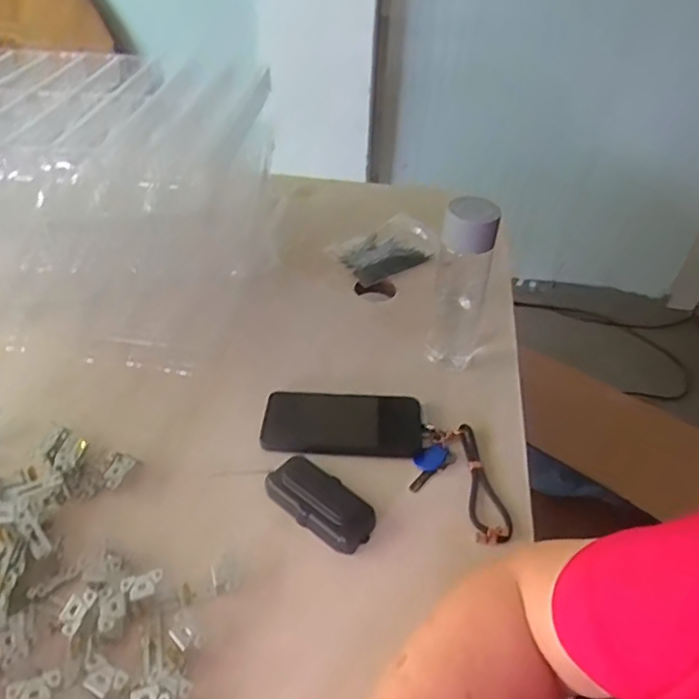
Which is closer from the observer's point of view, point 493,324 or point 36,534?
point 36,534

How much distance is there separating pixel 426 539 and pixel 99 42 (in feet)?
6.145

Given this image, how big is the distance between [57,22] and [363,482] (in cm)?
185.1

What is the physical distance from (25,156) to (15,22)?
60.95 inches

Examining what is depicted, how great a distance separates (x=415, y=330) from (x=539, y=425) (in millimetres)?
669

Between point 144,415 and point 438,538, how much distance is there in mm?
320

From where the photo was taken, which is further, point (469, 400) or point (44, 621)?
point (469, 400)

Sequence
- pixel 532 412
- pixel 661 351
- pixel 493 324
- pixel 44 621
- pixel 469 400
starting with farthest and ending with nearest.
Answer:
pixel 661 351, pixel 532 412, pixel 493 324, pixel 469 400, pixel 44 621

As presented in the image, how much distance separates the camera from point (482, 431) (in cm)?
61.4

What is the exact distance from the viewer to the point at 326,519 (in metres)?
0.508

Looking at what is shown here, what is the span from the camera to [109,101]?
2.244 ft

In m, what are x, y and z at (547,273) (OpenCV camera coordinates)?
(0.805, -0.308, 2.323)

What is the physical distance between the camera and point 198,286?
22.53 inches

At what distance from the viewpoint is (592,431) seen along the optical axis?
1267 millimetres

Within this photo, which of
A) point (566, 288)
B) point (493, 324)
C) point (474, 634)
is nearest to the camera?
point (474, 634)

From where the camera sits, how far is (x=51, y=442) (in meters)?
0.564

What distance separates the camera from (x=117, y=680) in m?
0.404

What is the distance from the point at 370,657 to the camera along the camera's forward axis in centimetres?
43.9

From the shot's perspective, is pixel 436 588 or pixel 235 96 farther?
pixel 235 96

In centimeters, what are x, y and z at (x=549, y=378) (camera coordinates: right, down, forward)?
(44.6, 6.5, 127.5)

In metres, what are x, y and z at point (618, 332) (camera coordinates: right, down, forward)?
(0.990, -0.062, 2.101)

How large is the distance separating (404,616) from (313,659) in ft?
0.262

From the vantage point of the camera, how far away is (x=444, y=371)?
26.82 inches
